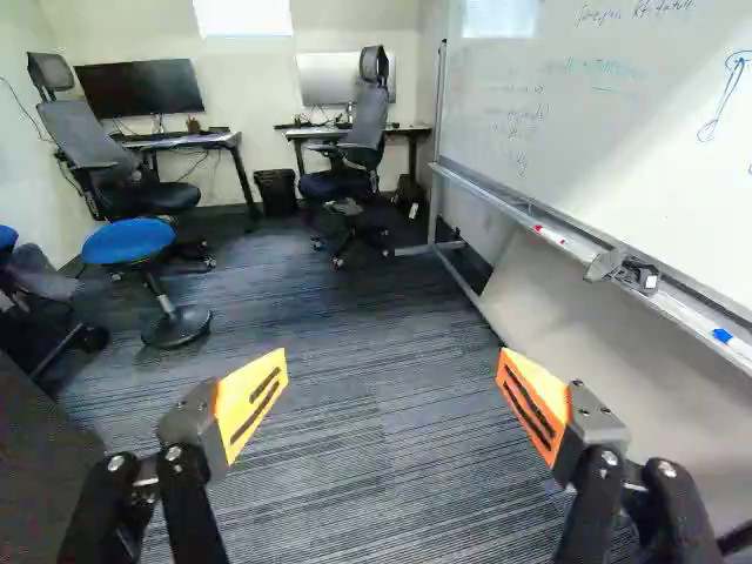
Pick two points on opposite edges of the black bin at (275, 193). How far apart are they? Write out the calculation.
Actual size ≈ 43.5 cm
Edge pixels: (274, 169), (277, 216)
Size in pixels = √((277 − 274)² + (216 − 169)²) = 47 px
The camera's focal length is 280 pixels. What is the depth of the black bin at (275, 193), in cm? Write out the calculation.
Depth = focal length × actual size / size in pixels = 280 × 43.5 / 47 = 259.1 cm
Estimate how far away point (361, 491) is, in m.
0.893
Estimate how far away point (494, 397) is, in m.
1.178
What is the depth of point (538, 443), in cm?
13.5
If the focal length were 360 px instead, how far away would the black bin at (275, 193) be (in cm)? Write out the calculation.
Depth = focal length × actual size / size in pixels = 360 × 43.5 / 47 = 333.2 cm
